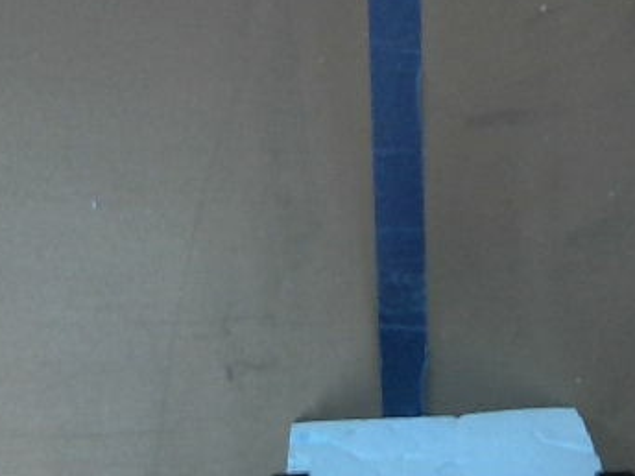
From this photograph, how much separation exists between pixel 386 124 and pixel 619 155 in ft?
0.150

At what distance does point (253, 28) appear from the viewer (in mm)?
162

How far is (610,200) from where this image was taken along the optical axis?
16.5cm

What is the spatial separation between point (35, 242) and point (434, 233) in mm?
80

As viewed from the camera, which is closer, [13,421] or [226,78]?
[226,78]

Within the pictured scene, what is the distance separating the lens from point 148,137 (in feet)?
0.555

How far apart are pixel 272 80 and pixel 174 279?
0.045 m

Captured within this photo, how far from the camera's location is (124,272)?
177 millimetres

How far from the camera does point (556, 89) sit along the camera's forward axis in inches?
6.30

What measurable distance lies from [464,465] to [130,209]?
0.082 meters

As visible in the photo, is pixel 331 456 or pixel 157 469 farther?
pixel 157 469

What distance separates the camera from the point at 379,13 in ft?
0.522

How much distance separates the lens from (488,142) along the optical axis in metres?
0.164

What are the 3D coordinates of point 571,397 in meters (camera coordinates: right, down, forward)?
(0.053, 0.033, 0.177)

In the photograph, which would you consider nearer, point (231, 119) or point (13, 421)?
point (231, 119)

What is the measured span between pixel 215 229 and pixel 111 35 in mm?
42

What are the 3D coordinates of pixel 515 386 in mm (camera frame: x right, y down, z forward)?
(41, 31, 177)

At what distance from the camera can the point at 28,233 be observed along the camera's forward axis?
0.177m

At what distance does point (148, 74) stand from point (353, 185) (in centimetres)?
4.4

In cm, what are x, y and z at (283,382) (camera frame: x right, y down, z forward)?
(-0.7, 3.0, 18.1)

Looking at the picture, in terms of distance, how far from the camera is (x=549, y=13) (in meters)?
0.156
